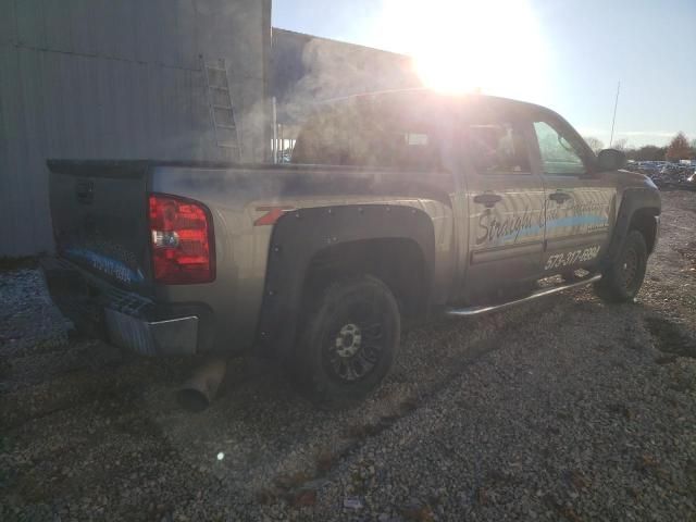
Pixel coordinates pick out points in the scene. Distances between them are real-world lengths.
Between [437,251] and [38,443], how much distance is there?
2.40 m

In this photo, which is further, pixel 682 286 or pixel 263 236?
pixel 682 286

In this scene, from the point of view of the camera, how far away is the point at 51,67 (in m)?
6.52

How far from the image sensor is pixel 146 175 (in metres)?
2.11

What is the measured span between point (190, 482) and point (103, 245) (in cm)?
124

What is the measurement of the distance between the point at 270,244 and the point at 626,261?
426cm

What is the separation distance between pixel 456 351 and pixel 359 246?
4.79ft

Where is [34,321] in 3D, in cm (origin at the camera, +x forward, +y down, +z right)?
(423, 51, -267)

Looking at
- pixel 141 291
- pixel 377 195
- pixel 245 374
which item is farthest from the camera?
pixel 245 374

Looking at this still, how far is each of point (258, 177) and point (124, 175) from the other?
1.98 feet

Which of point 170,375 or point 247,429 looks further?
point 170,375

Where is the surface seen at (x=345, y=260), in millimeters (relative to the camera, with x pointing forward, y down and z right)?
(2811, -3, -15)

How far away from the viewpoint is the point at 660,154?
64.8m

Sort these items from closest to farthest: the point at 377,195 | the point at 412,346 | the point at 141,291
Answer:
1. the point at 141,291
2. the point at 377,195
3. the point at 412,346

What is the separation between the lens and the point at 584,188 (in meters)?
4.27

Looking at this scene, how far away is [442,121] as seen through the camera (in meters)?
3.35

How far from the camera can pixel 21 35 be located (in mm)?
6277

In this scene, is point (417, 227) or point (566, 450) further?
point (417, 227)

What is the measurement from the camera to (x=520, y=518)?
6.64 feet

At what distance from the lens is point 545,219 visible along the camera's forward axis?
3.90 metres

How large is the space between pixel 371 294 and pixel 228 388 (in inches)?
42.9

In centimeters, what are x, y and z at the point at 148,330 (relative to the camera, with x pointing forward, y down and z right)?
(212, 29, -85)

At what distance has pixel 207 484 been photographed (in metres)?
2.20
